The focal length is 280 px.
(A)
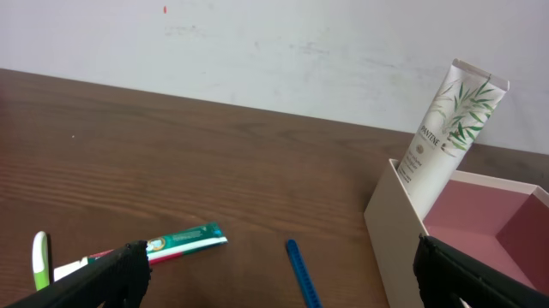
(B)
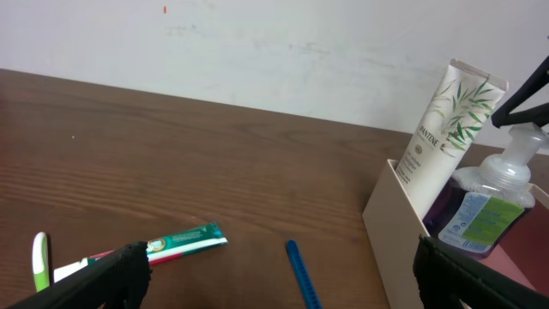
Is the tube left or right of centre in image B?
right
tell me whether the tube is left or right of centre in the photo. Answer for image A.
right
